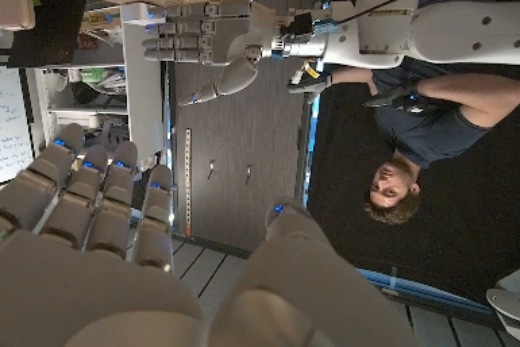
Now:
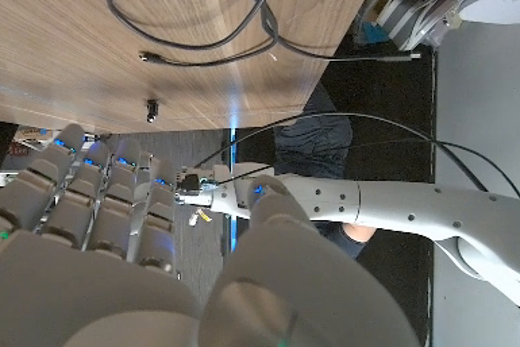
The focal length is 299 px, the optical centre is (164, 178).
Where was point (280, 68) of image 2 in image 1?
out of view
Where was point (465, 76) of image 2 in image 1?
out of view
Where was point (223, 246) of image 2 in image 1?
[300, 138]
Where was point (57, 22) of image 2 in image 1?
out of view
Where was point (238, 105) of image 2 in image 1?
out of view
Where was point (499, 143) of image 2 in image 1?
out of view
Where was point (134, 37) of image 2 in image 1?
out of view
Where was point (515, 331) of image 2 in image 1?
out of view
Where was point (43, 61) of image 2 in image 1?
out of view
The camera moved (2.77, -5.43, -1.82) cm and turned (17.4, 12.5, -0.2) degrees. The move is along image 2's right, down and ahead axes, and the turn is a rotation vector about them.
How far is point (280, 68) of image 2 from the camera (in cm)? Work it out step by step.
Same point in image 1: out of view, so can't triangulate
Estimated depth ≈ 38.2 cm
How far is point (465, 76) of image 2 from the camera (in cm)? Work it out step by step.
Same point in image 1: out of view, so can't triangulate
Estimated depth ≈ 154.3 cm
